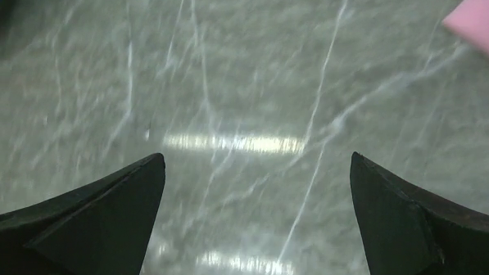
[request] Distance from the jaw tips to the pink cloth at 488,17 along the approach axis? (in m) Use a full sentence.
[reply] In the pointing direction, the distance still to close between the jaws and the pink cloth at 488,17 is 0.180 meters.
[request] From the jaws, how far left or right is the pink cloth at 488,17? (in m) Use a full sentence.
[reply] To be in line with the pink cloth at 488,17, the fingertips should slide 0.207 meters to the right.
